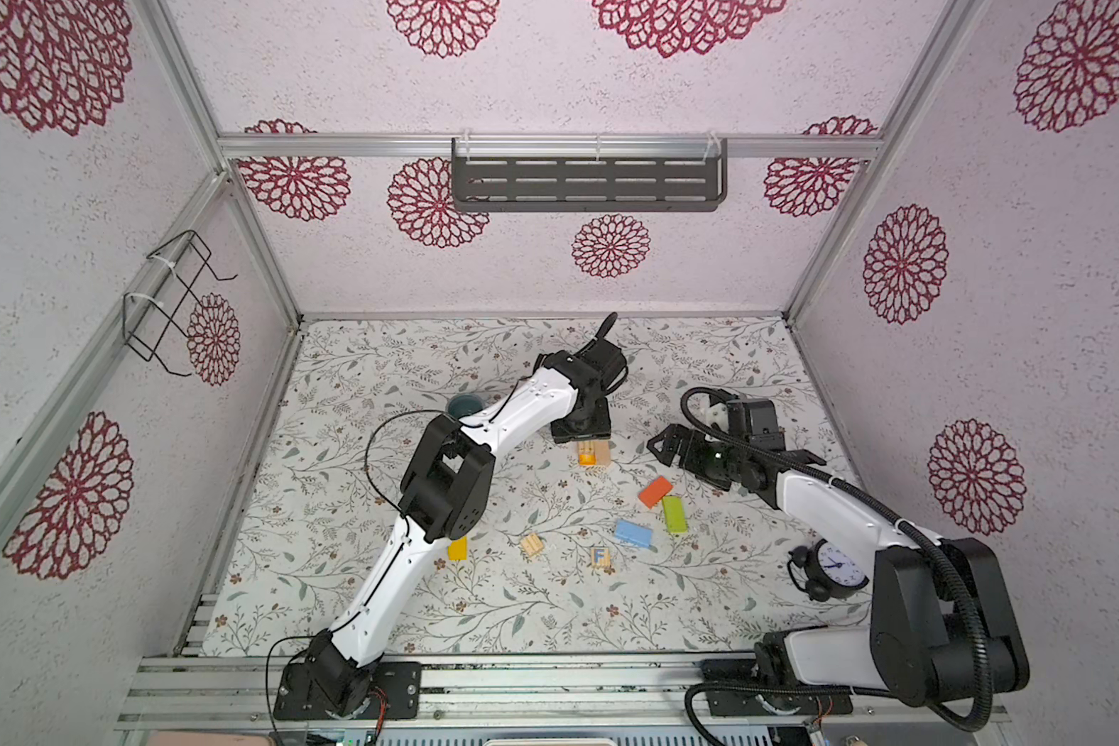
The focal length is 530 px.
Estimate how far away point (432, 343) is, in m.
1.188
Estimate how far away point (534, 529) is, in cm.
91.4
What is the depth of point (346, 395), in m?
1.100
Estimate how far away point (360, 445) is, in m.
1.024
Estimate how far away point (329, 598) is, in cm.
84.2
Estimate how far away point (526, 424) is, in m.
0.656
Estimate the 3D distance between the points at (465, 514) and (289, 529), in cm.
46.6
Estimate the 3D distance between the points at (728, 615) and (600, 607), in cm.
19.8
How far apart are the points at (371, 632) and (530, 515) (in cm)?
35.9
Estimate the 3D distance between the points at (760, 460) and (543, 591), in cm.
40.2
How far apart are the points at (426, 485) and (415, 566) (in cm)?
9.7
